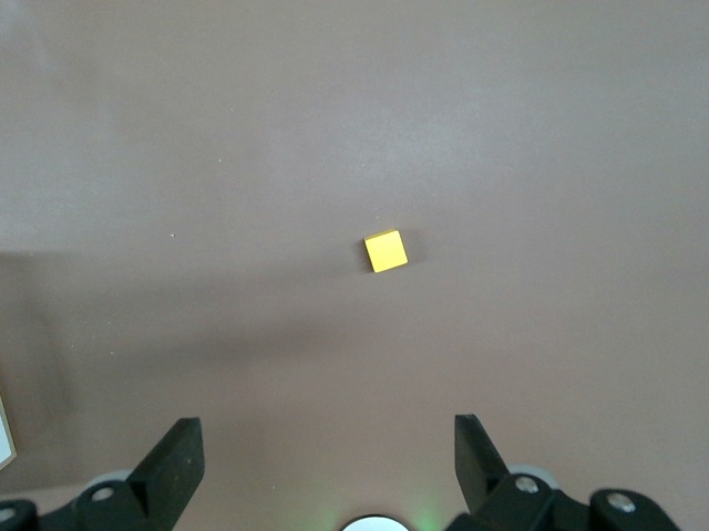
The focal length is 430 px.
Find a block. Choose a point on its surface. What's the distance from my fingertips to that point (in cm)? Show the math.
Where the fingertips would meet: at (329, 423), depth ≈ 16.4 cm
Block: at (387, 250), depth ≈ 61.9 cm
Forward = object depth − fingertip depth = 61.9 − 16.4 = 45.5 cm
Right of the fingertips ≈ 5.4 cm
Down from the fingertips ≈ -8.4 cm
Distance = √(forward² + right² + down²) = √(45.5² + 5.4² + (-8.4)²) = 46.6 cm
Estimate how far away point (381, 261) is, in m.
0.621
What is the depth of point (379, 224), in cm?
65.3
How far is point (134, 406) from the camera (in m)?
0.693
